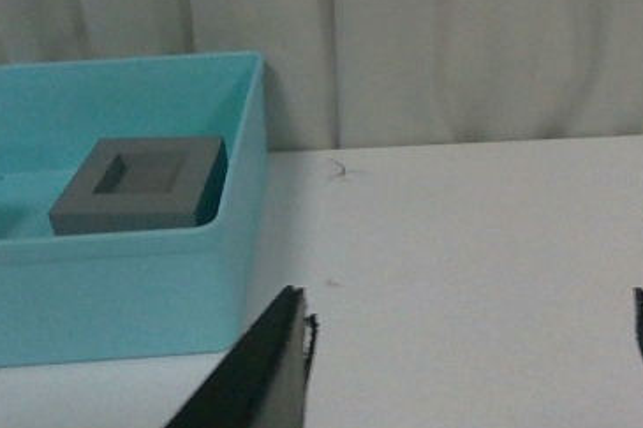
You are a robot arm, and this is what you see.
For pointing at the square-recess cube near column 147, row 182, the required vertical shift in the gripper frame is down.
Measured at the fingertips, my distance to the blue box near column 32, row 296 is 35.9 cm.
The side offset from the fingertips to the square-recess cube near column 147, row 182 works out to 16.9 cm left.
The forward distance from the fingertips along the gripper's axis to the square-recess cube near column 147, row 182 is 31.0 cm.
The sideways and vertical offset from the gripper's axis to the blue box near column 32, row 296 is 20.7 cm left and 20.0 cm down.
